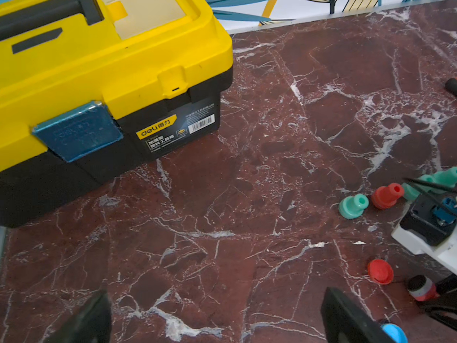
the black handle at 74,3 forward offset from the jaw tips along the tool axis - 24.6 cm
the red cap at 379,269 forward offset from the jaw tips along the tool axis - 14.7 cm
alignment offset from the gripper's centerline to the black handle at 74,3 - left by 15.5 cm / up by 11.2 cm
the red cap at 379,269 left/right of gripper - right
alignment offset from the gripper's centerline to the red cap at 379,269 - right by 20.0 cm / down by 15.8 cm
